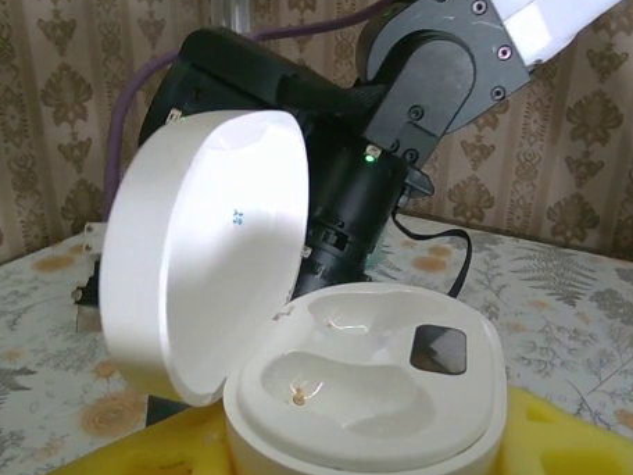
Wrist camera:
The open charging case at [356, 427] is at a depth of 7 cm.
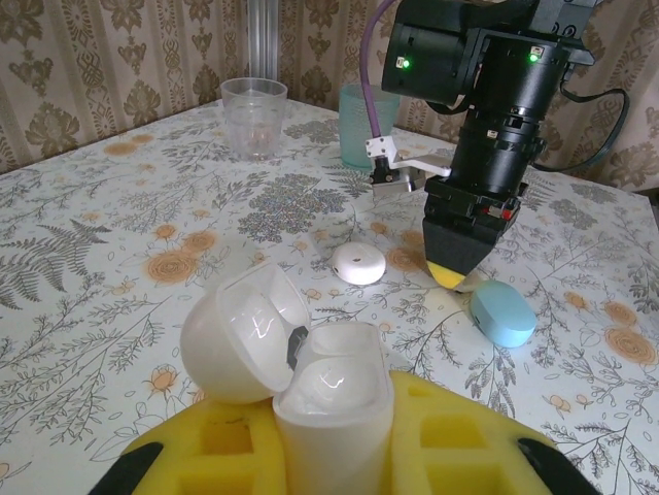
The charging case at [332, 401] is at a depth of 7 cm.
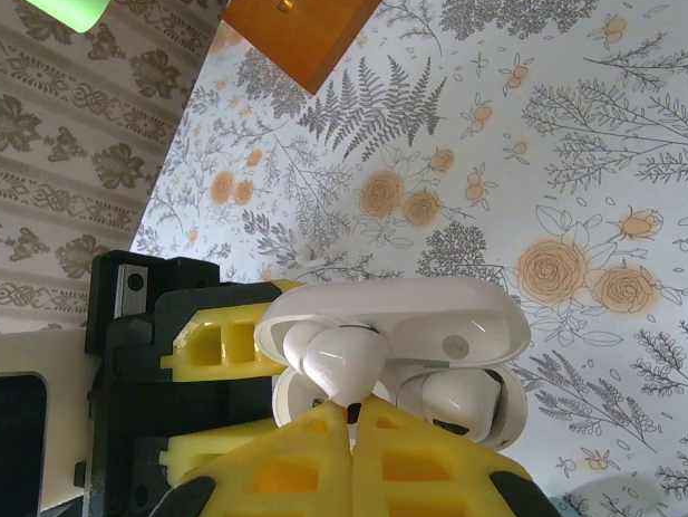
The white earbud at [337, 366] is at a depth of 9 cm.
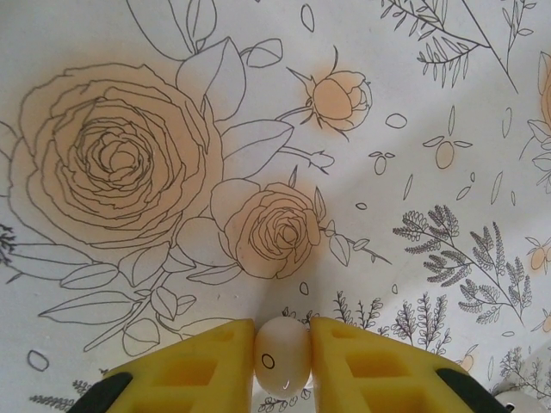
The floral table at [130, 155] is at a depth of 7 cm.
